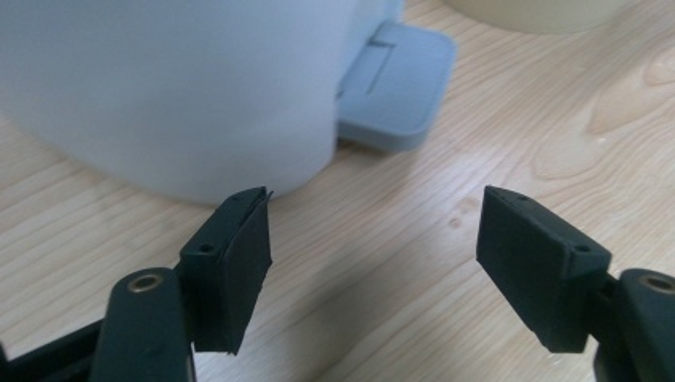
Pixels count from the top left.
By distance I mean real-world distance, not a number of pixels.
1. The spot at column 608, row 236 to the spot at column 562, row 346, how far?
3.7 in
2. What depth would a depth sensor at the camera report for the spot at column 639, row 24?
8.4 in
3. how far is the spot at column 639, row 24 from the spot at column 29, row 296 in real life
13.5 in
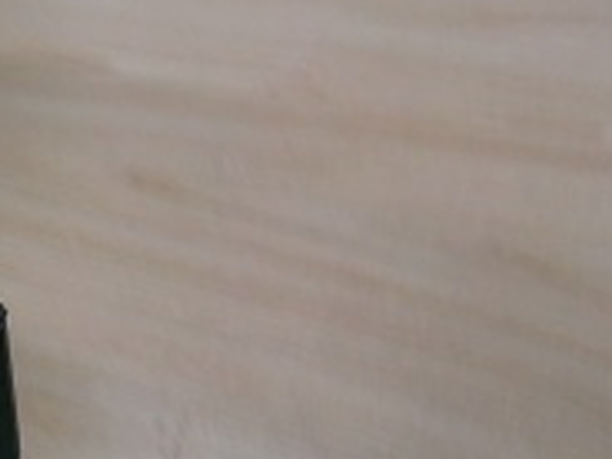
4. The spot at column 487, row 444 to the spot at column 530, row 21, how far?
6.9 in
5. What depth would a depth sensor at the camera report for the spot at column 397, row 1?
11.7 in
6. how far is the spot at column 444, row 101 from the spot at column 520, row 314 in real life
3.5 in
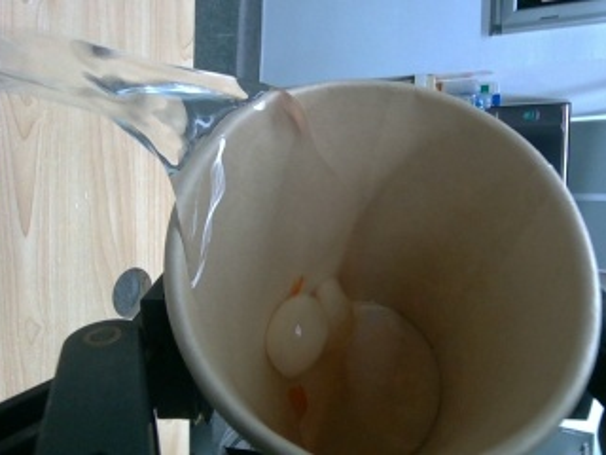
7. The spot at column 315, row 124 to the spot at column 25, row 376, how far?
13.4 in
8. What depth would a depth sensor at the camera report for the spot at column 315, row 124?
3.8 in
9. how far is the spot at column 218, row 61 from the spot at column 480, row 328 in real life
61.8 in
